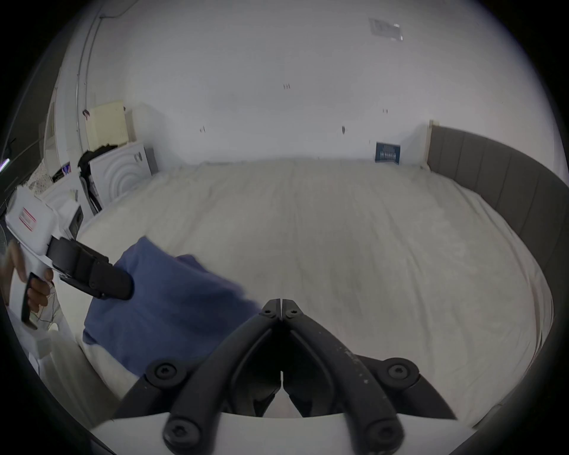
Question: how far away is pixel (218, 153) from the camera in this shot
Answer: 1109 mm

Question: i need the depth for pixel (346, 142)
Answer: 934 mm

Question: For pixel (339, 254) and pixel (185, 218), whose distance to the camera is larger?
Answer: pixel (185, 218)

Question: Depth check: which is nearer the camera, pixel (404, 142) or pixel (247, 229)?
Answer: pixel (247, 229)

